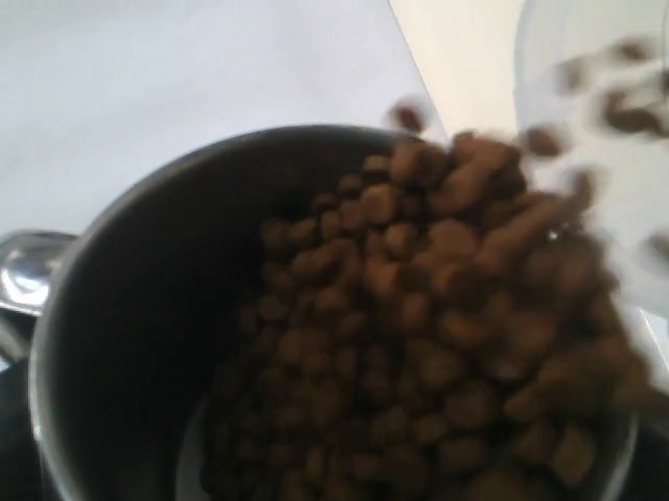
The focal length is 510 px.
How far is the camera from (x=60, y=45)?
18.10 inches

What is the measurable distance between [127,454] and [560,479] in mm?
65

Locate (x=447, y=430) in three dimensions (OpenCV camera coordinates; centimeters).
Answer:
(1.5, 2.7, 7.0)

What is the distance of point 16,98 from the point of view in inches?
17.41

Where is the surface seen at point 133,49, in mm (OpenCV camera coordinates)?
(-182, -162, 473)

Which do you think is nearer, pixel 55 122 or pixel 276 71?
pixel 55 122

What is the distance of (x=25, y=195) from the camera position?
43.2 cm

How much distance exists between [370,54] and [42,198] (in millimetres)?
327

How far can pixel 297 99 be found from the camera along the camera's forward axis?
0.49 m

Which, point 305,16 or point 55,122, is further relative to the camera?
point 305,16

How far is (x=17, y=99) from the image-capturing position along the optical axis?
0.44m

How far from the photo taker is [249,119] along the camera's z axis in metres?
0.47

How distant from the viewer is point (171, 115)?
0.47 m

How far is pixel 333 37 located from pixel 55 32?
25.3 cm

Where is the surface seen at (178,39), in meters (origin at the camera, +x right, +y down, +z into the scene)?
(-0.144, -0.175, 0.482)

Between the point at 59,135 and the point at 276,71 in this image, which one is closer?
the point at 59,135

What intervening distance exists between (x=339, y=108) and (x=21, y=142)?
27.7 centimetres

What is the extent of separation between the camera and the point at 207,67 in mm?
482

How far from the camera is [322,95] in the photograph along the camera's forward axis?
495mm

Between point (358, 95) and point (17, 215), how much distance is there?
316mm

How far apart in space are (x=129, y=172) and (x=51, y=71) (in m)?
0.11
